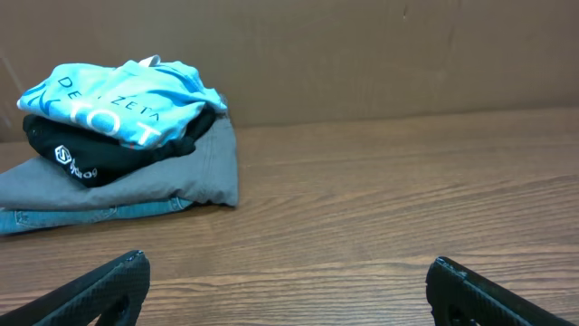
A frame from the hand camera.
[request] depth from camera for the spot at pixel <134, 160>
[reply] The spot at pixel <134, 160> sits about 36.5 cm away.
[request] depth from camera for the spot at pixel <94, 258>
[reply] The spot at pixel <94, 258> sits about 31.9 cm away.
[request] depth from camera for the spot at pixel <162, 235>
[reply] The spot at pixel <162, 235> sits about 34.7 cm away.
